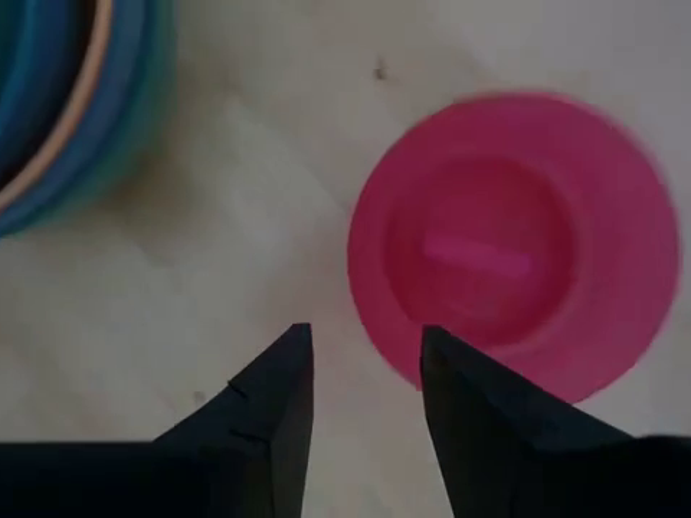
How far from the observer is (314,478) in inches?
9.10

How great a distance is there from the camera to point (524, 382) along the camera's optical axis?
74mm

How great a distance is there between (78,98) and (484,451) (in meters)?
0.133

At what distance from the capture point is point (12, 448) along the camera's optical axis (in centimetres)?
3.5

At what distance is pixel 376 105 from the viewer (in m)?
0.219

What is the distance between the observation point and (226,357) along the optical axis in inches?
8.95

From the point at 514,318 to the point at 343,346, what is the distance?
80 mm

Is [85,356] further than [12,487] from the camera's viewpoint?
Yes

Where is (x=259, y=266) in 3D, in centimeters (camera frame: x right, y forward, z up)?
(-4.2, 22.4, -0.4)

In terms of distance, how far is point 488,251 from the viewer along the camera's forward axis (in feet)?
0.728

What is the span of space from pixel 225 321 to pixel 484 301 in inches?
4.86

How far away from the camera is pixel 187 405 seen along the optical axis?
0.229m

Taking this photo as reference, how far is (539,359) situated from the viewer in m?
0.201

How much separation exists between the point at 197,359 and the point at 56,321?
0.247 ft

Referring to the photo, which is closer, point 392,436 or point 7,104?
point 7,104

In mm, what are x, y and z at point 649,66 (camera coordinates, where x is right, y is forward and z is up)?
(136, 217, 86)

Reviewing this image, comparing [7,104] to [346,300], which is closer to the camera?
[7,104]

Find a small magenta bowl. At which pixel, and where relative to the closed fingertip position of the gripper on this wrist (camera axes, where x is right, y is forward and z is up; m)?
(514, 245), offset (0.074, 0.112, 0.025)
